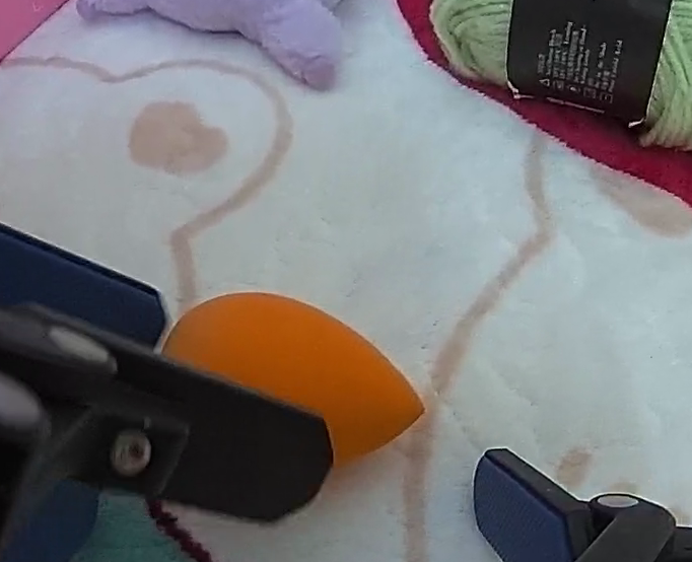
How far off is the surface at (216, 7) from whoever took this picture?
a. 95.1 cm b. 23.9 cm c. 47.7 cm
b
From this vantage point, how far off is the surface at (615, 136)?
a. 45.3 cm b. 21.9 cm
b
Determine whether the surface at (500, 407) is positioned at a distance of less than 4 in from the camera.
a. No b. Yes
a
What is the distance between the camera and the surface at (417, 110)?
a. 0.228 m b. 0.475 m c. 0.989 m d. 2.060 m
a
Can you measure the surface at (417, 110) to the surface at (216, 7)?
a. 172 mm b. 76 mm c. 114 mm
b
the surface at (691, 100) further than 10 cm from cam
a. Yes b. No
a
